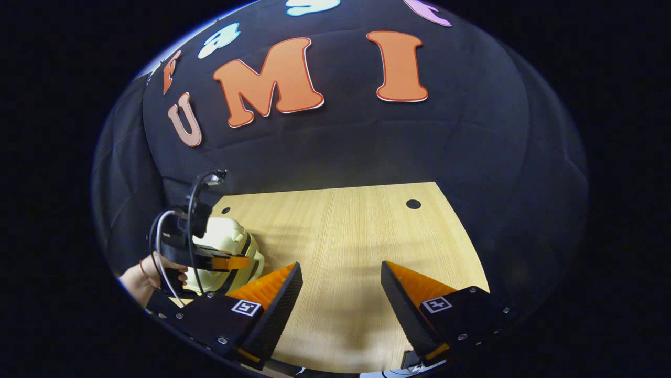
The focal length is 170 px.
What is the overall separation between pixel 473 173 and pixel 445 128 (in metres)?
0.273

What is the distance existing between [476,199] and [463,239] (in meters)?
0.357

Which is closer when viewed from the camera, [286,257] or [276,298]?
[276,298]

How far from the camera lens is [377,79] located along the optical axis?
0.352m

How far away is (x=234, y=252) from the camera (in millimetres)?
342

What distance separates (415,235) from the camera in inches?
17.12

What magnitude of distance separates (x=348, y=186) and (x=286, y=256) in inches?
15.28

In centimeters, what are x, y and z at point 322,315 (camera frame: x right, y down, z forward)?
(-3.2, 30.6, 28.5)

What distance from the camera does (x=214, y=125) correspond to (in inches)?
18.59

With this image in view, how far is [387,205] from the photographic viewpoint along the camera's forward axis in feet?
1.841

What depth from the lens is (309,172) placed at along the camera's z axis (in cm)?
64.3

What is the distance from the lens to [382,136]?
1.635ft

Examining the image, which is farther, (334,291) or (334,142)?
(334,142)

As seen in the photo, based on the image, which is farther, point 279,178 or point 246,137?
point 279,178

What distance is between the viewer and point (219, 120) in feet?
1.508

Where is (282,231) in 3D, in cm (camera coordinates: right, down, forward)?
(-18.0, 14.1, 53.9)

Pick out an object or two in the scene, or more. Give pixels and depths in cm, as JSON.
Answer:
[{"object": "tabletop", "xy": [346, 236], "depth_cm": 48.2}]

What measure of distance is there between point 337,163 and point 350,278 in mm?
426
